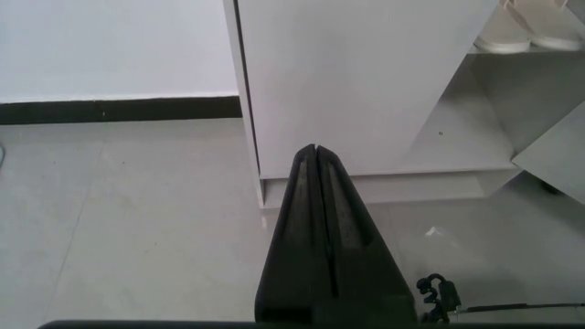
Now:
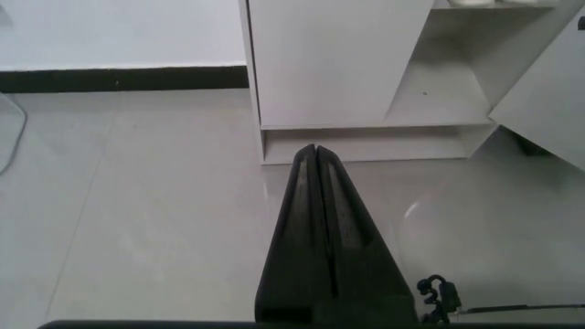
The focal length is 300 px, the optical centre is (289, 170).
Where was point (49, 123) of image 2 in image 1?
[28, 160]
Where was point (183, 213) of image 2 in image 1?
[172, 267]
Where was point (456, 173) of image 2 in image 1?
[474, 217]
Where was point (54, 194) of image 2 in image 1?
[30, 244]
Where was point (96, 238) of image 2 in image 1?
[74, 299]
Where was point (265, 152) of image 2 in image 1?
[265, 196]
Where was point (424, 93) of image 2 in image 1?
[441, 134]
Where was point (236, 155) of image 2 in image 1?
[232, 198]
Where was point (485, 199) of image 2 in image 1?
[508, 249]
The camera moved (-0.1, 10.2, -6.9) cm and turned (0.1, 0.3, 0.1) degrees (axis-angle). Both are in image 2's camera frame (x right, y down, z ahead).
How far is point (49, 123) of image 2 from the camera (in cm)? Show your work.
Same point in image 1: (28, 160)
Lens distortion: small
Corrected for the turn = (28, 160) rotated by (-0.1, -0.3, -0.1) degrees = (25, 161)
Disparity in y = 161 - 123 = 38 px
Pixels from centre = 161 - 170 = -9 px
Depth = (focal length * move down - pixels from centre * move ahead) / disparity = (300 * 10.2 - (-9) * (-6.9)) / 38 = (3060 - 62.1) / 38 = 2997.9 / 38 = 78.9 cm
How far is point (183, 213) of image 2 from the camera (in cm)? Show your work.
Same point in image 1: (172, 267)
Lens distortion: small
Corrected for the turn = (172, 267) rotated by (-0.1, -0.3, -0.1) degrees = (170, 268)
Disparity in y = 268 - 213 = 55 px
Pixels from centre = 268 - 170 = 98 px
Depth = (focal length * move down - pixels from centre * move ahead) / disparity = (300 * 10.2 - 98 * (-6.9)) / 55 = (3060 - (-676.2)) / 55 = 3736.2 / 55 = 67.9 cm
